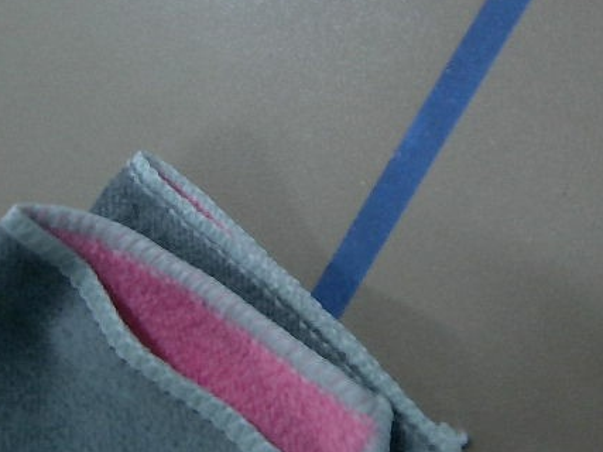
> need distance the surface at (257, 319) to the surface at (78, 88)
4.0 in
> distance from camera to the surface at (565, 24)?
6.4 in
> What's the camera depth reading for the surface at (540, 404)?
6.1 in
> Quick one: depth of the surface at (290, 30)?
7.3 in
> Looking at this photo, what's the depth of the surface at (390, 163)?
6.8 in
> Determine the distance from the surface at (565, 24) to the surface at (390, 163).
2.2 in
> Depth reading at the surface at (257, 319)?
6.2 in
